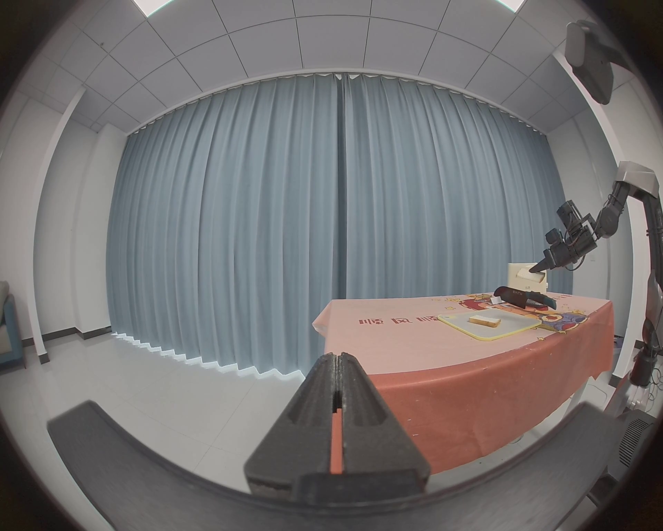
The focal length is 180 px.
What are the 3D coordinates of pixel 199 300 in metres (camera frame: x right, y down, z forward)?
(-1.137, 0.309, 1.313)

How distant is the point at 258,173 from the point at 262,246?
0.61 meters

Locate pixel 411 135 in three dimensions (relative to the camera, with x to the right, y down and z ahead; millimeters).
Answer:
(704, -1130, 1273)

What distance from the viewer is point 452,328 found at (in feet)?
1.21

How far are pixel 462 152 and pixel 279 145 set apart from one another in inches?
64.23

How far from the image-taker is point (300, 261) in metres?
1.29

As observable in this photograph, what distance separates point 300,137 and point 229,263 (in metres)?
1.20

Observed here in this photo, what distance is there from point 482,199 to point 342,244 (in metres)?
1.33

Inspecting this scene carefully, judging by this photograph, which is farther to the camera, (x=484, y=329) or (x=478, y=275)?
(x=478, y=275)

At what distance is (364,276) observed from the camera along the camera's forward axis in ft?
4.17

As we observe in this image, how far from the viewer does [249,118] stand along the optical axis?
128.9 cm

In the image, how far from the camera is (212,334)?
1.33 metres

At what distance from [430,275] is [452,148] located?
3.882 feet

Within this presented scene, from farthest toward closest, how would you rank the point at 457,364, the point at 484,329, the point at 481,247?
the point at 481,247 > the point at 484,329 > the point at 457,364

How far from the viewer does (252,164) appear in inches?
51.86

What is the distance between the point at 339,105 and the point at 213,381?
8.586 ft

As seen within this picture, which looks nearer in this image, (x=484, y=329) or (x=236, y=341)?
(x=484, y=329)

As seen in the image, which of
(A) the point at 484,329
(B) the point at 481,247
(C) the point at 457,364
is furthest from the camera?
(B) the point at 481,247

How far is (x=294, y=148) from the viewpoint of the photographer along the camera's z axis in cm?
131.2

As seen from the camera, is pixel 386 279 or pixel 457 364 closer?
pixel 457 364

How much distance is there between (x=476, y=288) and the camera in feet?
4.17

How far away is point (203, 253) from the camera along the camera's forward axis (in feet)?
4.33

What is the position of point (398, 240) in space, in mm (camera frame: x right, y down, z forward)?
(501, -182, 1275)
